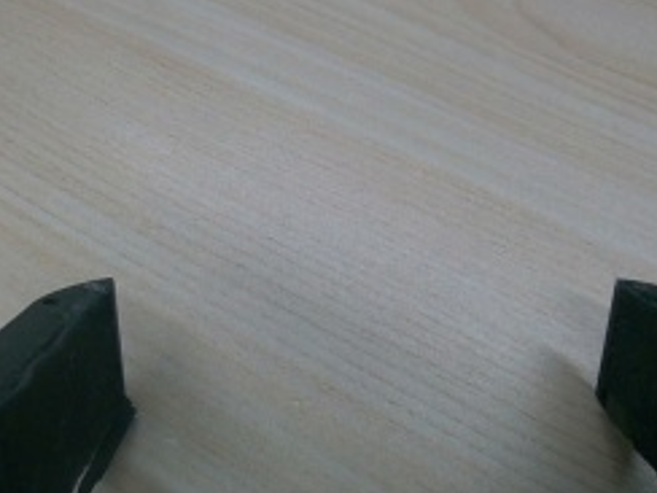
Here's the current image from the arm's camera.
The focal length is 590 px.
> checking depth order, the spot at pixel 539,224 or the spot at pixel 149,410 nearer the camera?
a: the spot at pixel 149,410
b: the spot at pixel 539,224
a: the spot at pixel 149,410
> Is the spot at pixel 442,405 in excess of 200 mm from the lens?
a: Yes
b: No
b: No
> I'd like the distance from the camera to the spot at pixel 79,397.
a: 127 mm
b: 227 mm
c: 71 mm
d: 404 mm
c: 71 mm
> The spot at pixel 195,17 or the spot at pixel 628,146, which one's closer?
a: the spot at pixel 195,17
b: the spot at pixel 628,146
b: the spot at pixel 628,146
